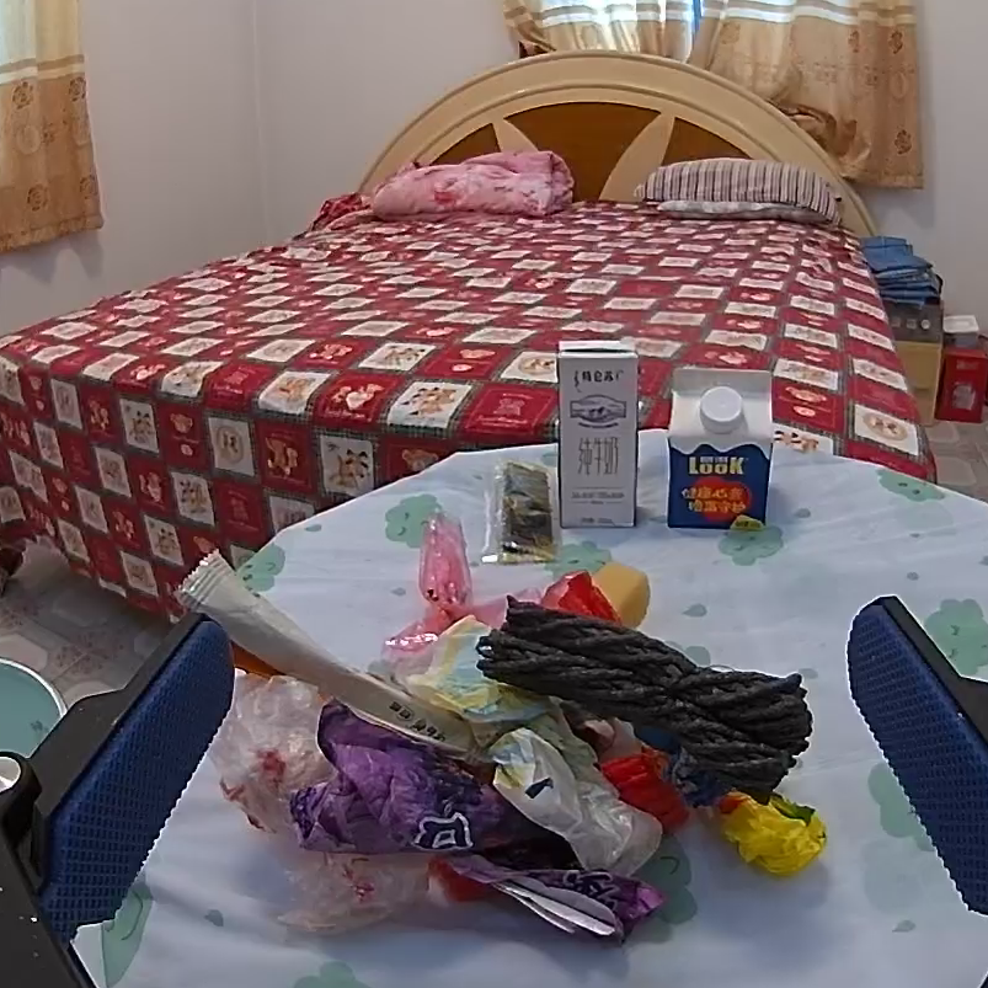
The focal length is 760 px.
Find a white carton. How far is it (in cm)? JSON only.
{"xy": [593, 372], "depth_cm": 51.4}
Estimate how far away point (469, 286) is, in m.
1.399
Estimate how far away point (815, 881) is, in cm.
25.2
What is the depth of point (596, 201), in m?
2.707
